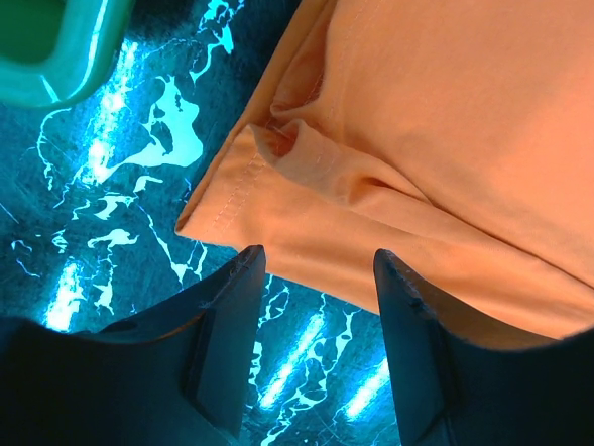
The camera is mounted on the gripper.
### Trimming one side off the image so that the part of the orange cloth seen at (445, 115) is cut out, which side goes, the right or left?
right

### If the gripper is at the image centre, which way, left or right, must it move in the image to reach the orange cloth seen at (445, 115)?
right

